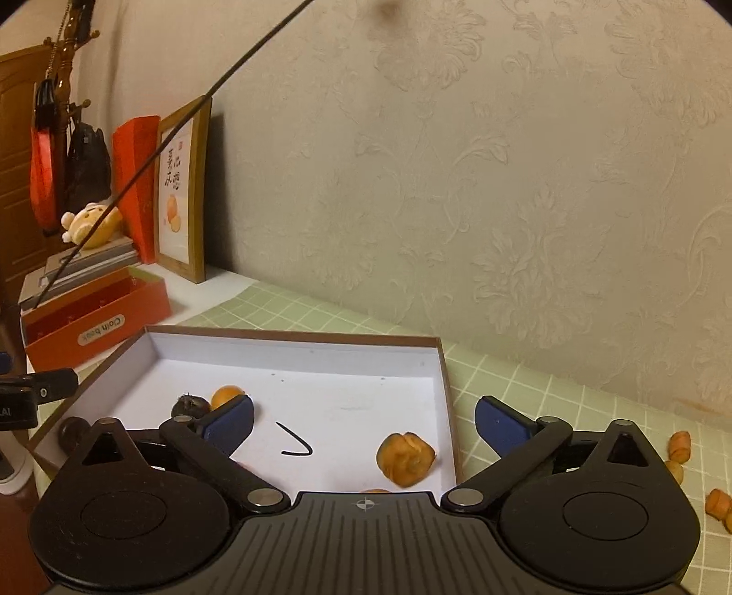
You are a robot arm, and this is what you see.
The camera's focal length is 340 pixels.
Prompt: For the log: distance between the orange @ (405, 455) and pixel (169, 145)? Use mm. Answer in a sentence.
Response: A string stretched from the orange @ (405, 455) to pixel (169, 145) would measure 727 millimeters.

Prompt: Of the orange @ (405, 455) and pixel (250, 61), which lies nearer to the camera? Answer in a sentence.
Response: Between pixel (250, 61) and the orange @ (405, 455), the nearer to the camera turns out to be the orange @ (405, 455).

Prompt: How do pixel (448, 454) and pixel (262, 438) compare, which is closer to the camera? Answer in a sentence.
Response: Pixel (448, 454) and pixel (262, 438) differ in depth, and the closer of them is pixel (448, 454).

